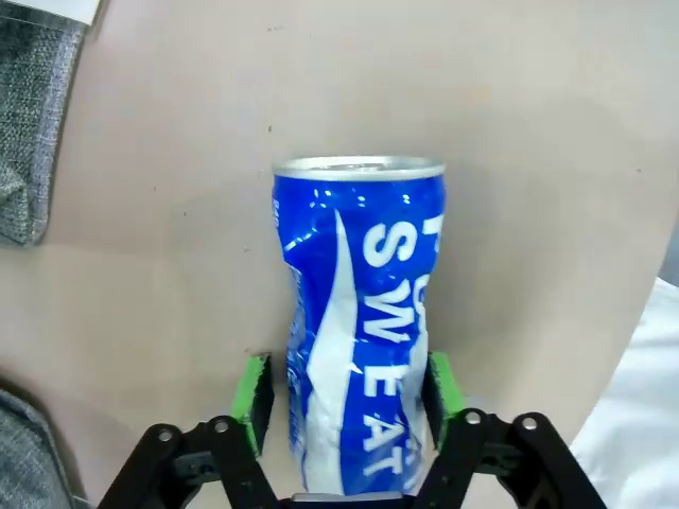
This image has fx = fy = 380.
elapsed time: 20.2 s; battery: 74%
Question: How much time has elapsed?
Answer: The elapsed time is 20.2 s.

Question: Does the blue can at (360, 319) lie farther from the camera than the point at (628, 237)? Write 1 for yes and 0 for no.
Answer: 0

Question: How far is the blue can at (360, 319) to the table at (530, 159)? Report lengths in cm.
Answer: 10.3

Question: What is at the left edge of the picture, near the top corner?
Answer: It is a piece of grey woven fabric.

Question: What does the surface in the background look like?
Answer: It is a plain, light tan surface with a few small dark specks.

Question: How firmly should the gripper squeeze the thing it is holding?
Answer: Gently, since it dents easily.

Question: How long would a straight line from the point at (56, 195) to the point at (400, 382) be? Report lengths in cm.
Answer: 15.4

